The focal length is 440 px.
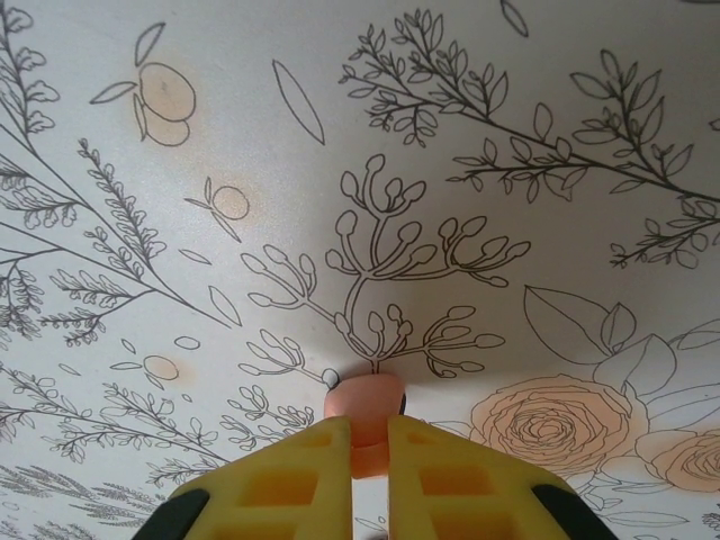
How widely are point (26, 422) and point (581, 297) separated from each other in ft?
0.525

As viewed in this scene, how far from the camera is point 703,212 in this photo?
7.0 cm

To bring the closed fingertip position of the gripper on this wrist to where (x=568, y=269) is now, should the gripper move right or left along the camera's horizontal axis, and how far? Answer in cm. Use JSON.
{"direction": "right", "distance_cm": 3.6}

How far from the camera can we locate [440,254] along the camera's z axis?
3.18 inches

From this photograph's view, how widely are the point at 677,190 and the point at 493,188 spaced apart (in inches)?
1.12

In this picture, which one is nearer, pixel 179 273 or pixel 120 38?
pixel 120 38

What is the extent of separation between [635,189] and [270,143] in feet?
0.194

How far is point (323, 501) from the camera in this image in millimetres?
60

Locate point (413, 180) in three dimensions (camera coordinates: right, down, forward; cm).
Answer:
(0.8, -1.5, 7.3)

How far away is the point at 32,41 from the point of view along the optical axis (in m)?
0.068

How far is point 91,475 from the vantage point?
149 mm

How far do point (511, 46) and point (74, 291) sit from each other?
101mm

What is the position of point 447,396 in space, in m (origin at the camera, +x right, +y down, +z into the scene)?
(0.020, 0.030, 0.103)

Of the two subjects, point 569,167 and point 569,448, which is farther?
point 569,448

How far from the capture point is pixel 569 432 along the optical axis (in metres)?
0.105

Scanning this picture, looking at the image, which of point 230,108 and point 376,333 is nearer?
point 230,108

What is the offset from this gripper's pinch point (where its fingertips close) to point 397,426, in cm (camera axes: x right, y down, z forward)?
(0.5, -0.6, -1.0)

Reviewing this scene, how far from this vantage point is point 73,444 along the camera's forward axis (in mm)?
139

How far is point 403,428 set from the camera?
8.4cm

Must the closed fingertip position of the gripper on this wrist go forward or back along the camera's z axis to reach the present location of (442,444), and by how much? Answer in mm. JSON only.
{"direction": "back", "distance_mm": 18}

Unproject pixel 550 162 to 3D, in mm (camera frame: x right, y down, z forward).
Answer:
(29, -17, 69)

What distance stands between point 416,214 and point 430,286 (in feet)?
0.052

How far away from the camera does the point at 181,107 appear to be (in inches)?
2.79

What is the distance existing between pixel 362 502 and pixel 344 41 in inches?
5.06

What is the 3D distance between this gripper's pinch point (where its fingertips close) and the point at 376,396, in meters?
0.009
